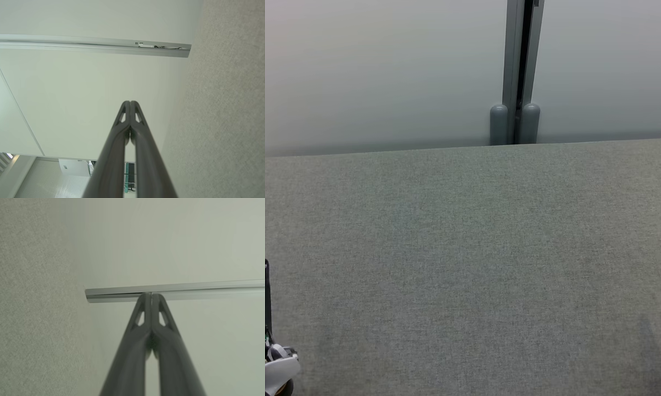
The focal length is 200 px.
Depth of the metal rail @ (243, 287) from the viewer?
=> 27.6 inches
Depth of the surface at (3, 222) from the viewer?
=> 8.5 inches
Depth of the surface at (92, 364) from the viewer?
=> 17.2 inches
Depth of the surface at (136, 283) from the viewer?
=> 29.6 inches
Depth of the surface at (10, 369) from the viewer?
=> 8.5 inches
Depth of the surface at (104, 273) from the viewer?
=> 29.3 inches
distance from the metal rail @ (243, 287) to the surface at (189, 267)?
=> 8.5 inches
